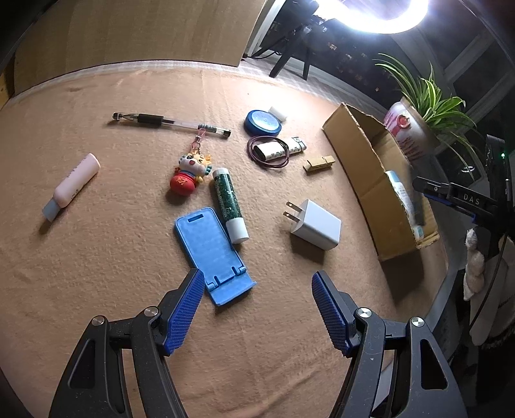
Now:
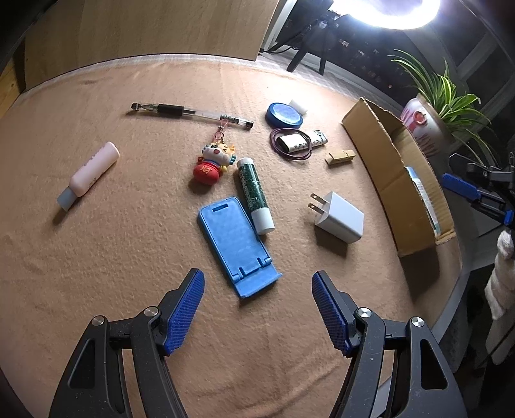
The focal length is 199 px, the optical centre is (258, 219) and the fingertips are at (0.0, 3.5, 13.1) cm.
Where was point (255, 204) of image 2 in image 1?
[229, 214]
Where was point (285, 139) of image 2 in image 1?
[262, 147]
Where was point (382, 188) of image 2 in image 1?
[363, 193]
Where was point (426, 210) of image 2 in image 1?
[406, 215]
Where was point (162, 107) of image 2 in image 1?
[142, 117]
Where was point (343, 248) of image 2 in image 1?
[320, 255]
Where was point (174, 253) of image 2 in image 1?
[153, 264]
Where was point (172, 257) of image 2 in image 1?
[150, 267]
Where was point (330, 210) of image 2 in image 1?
[305, 218]
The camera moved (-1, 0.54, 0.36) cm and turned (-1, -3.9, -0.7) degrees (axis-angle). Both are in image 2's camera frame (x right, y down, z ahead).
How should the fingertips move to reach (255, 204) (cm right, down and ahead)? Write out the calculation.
In image 1: (229, 214)
Lens distortion: small
Corrected for the turn = (229, 214) rotated by (1, 3.9, 0.7) degrees = (243, 210)
Parallax in x = 243 - 255 = -12 px
Pixels from centre = 243 - 258 = -15 px
Depth = (focal length · move right - pixels from centre · move ahead) / parallax = (199 · (-1) - (-15) · 0.36) / (-12) = (-199 - (-5.4)) / (-12) = -193.6 / (-12) = 16.1 cm
Right of the camera = (x - centre x) · depth / focal length = (255 - 258) · 16.1 / 199 = -0.2 cm
Down from the camera = (y - centre y) · depth / focal length = (204 - 219) · 16.1 / 199 = -1.2 cm
From the fingertips = (right, down, depth) - fingertips = (-0.2, -1.2, 16.1) - (0.0, 3.5, 13.1) = (-0.2, -4.7, 3.0) cm
Would the fingertips close on that exact spot? no
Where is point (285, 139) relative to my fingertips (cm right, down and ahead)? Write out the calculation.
In image 1: (262, 147)
Lens distortion: small
Corrected for the turn = (262, 147) rotated by (1, 3.9, 0.7) degrees = (277, 143)
Parallax in x = 277 - 285 = -8 px, too small to triangulate
Depth ≈ 21.2 cm
Right of the camera ≈ 3.1 cm
Down from the camera ≈ -9.1 cm
From the fingertips = (right, down, depth) - fingertips = (3.1, -9.1, 21.2) - (0.0, 3.5, 13.1) = (3.1, -12.6, 8.1) cm
Would the fingertips close on that exact spot? no
